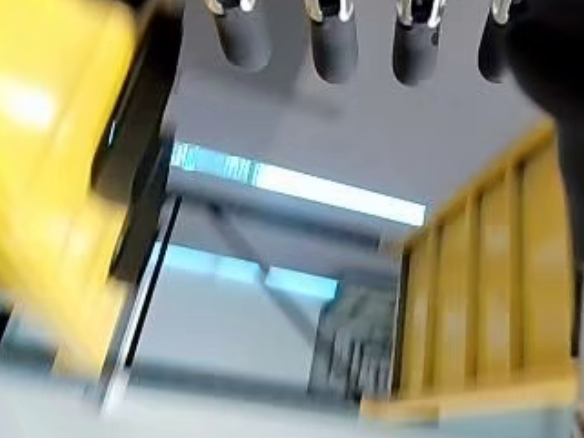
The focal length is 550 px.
The z-distance from the camera to pixel 332,17 is 15.8 cm.
Pixel 581,139 has a depth from the camera of 6.6 cm.
In the real scene, pixel 530,89 and pixel 339,73 are separated by 12.1 cm, point to point.
The distance between the lens and pixel 339,73 is 18.6 cm.
Pixel 239,49 has a depth from the camera of 17.8 cm.
